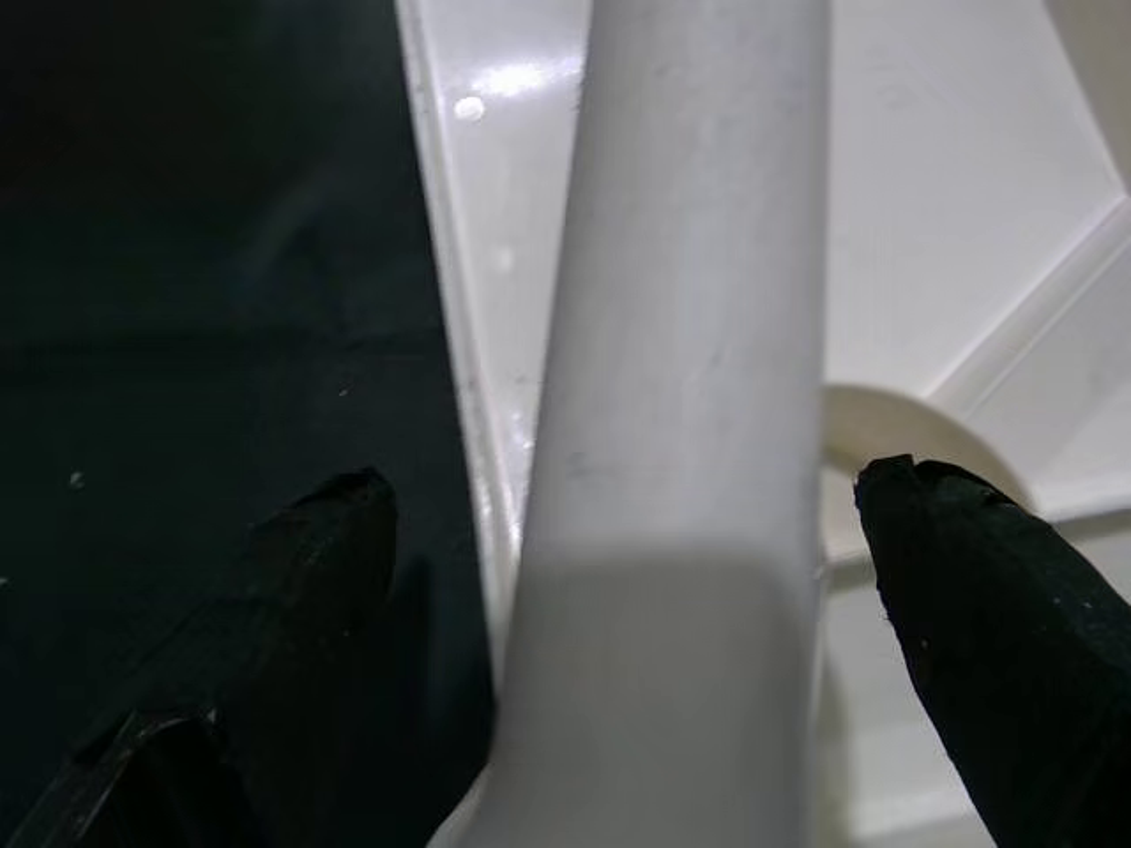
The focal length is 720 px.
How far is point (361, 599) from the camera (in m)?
0.086
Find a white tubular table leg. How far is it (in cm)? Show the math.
Position in the image: (683, 352)
Opposite edges: (539, 418), (819, 433)
Size in pixels = sqrt((819 - 539)**2 + (433 - 418)**2) = 280 px
Actual size ~ 4.2 cm
Depth = focal length * actual size / size in pixels = 720 * 4.2 / 280 = 10.8 cm
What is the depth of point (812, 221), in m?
0.125
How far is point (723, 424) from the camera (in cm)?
9.7
